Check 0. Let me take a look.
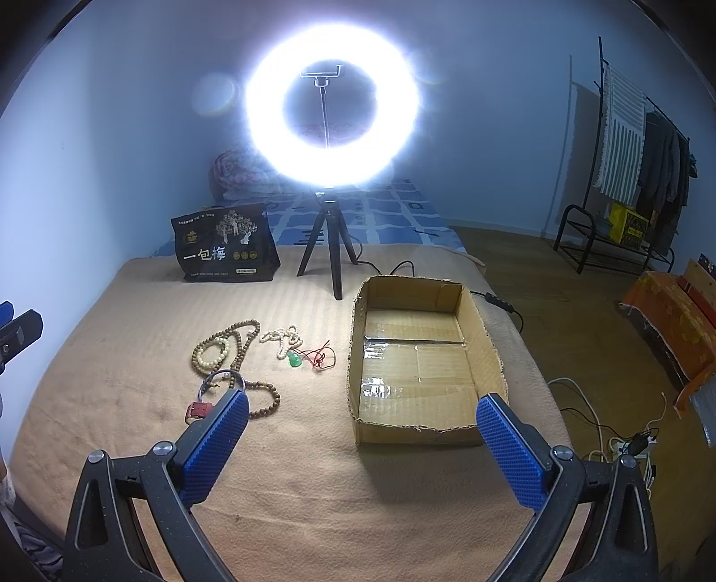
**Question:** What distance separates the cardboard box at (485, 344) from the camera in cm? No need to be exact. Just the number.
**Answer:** 33

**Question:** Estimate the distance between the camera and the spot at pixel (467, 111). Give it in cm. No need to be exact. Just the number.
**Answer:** 129

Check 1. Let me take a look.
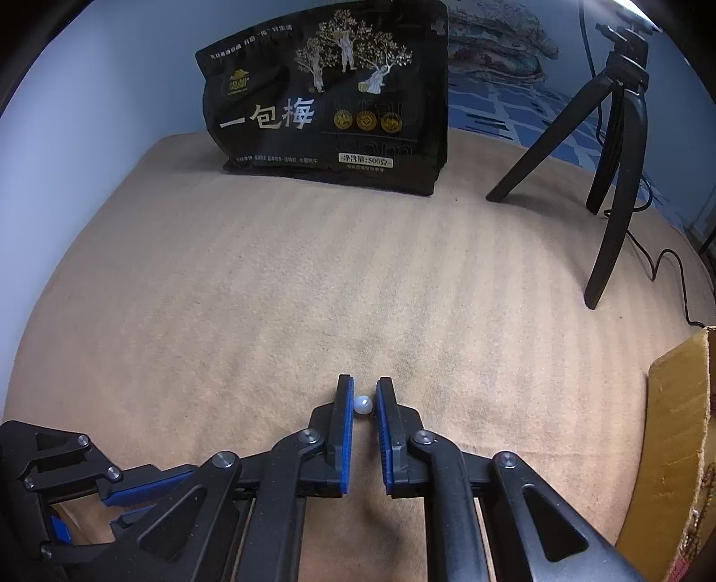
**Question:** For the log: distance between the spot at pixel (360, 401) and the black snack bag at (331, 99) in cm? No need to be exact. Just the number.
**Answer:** 21

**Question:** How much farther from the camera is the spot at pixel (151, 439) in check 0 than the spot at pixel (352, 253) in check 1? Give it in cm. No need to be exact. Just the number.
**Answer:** 8

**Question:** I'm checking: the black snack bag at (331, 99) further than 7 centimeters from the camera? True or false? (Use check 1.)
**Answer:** True

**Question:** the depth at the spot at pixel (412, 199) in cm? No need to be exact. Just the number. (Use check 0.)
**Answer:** 114

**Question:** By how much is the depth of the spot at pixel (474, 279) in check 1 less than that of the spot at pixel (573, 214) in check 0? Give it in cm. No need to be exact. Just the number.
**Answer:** 133

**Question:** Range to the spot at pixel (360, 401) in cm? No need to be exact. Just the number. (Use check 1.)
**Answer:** 12

